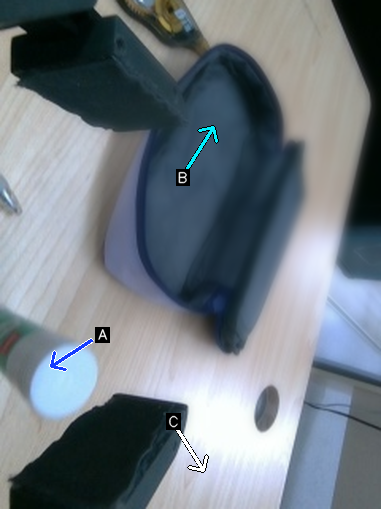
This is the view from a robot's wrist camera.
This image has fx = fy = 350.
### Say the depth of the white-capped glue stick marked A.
12.4 cm.

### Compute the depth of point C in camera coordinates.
32.6 cm.

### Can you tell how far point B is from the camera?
30.0 cm.

